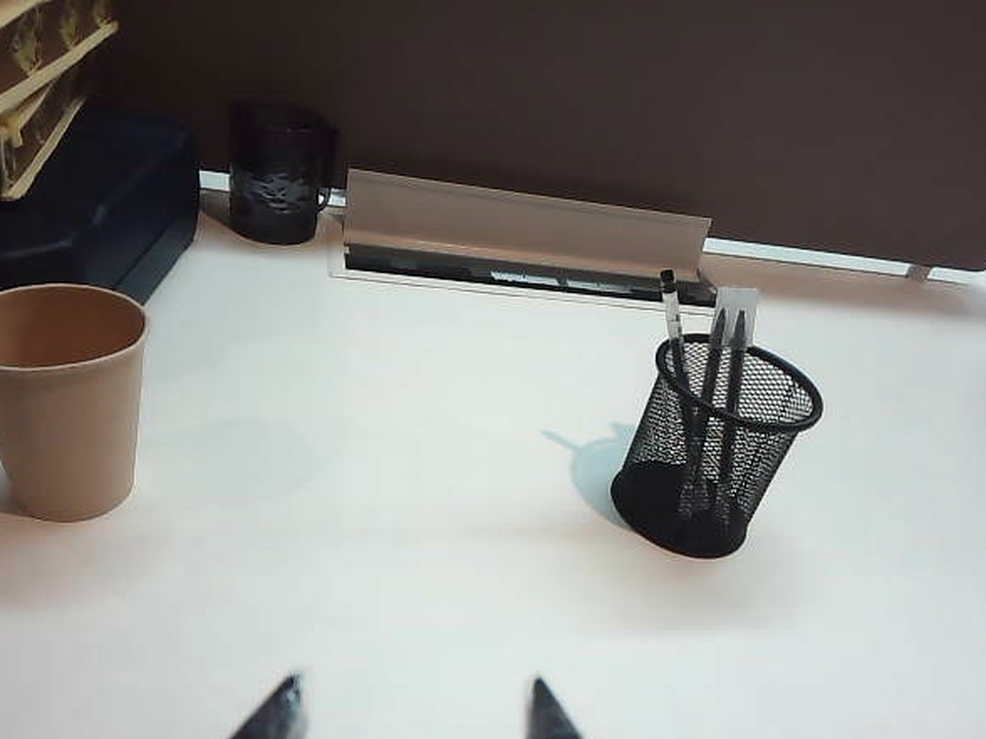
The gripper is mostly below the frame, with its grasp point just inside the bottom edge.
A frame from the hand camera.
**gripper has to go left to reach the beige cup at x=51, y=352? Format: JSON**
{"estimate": true}

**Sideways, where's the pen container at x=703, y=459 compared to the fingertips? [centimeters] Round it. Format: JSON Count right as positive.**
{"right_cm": 12}

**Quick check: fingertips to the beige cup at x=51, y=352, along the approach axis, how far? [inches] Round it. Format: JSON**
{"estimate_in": 11}

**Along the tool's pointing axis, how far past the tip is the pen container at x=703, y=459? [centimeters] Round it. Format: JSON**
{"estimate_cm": 27}

